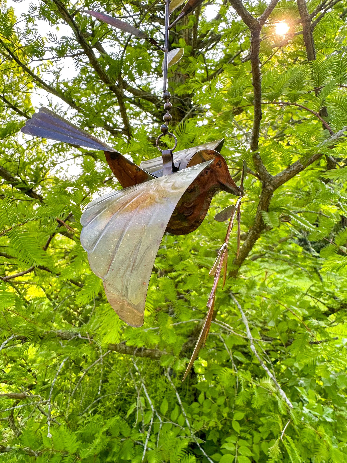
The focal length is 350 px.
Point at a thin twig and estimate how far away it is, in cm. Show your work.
Position in the image: (257, 354)
Edge pixels: (230, 292), (289, 407)
Apparent span = √((289 − 230)² + (407 − 292)²) = 129 px
True span ≈ 35.0 cm
Depth = focal length × true span / apparent span = 350 × 35.0 / 129 = 95.0 cm
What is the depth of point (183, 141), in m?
1.04
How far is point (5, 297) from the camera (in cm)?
73.8
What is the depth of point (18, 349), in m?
1.28
